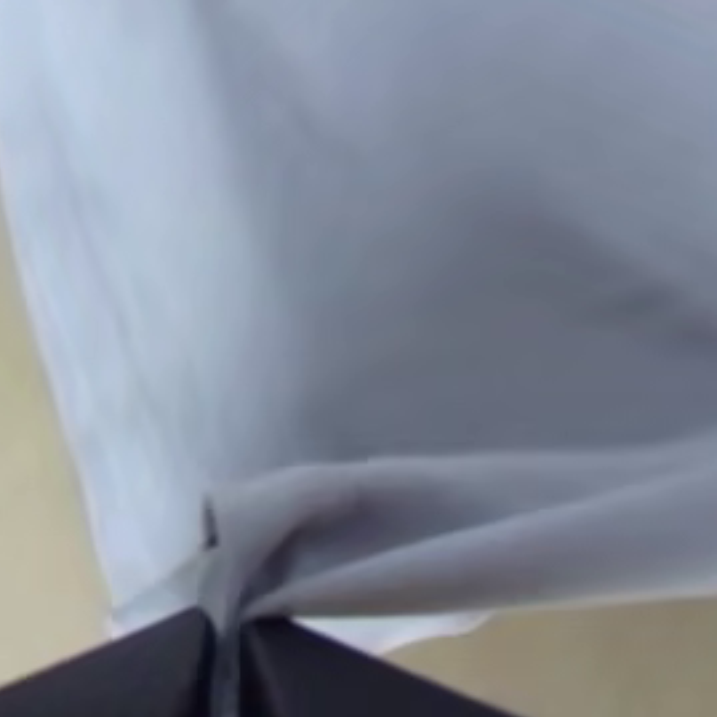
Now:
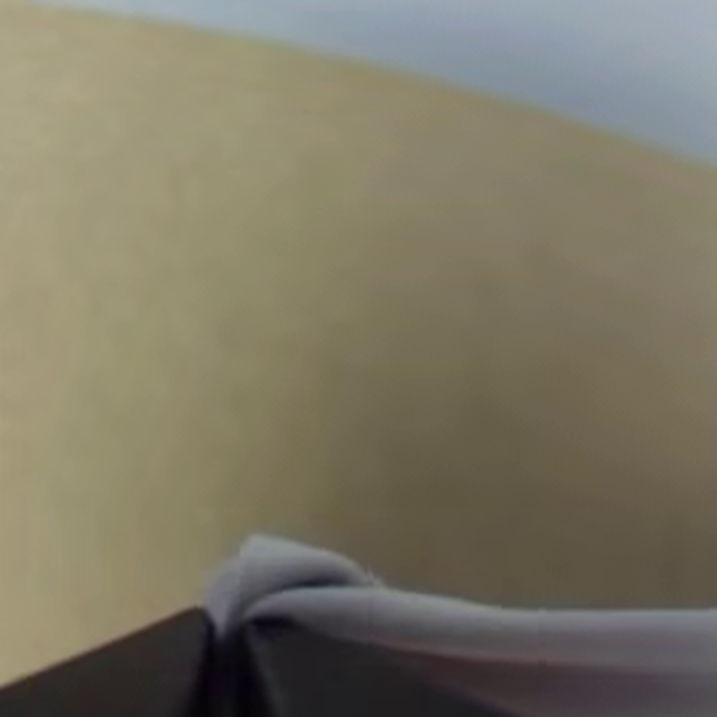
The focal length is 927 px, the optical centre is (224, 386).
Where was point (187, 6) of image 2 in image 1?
out of view
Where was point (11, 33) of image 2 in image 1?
out of view
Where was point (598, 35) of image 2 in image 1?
out of view
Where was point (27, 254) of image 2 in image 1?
out of view
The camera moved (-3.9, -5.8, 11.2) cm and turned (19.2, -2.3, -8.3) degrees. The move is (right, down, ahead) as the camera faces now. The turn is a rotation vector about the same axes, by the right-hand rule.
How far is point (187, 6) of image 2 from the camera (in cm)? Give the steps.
Same point in image 1: out of view, so can't triangulate
Depth by eye ≈ 32.6 cm
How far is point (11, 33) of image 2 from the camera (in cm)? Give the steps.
Same point in image 1: out of view, so can't triangulate
Depth by eye ≈ 29.1 cm
